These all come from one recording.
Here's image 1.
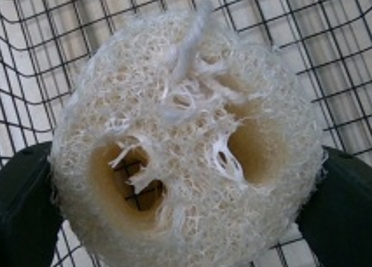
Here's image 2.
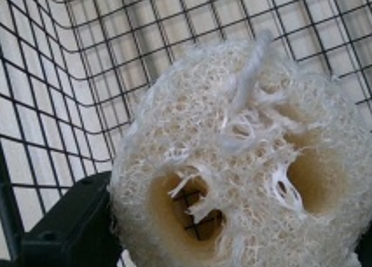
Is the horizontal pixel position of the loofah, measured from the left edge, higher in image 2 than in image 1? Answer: yes
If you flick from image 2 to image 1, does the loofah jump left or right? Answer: left
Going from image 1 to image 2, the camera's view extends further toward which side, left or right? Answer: left
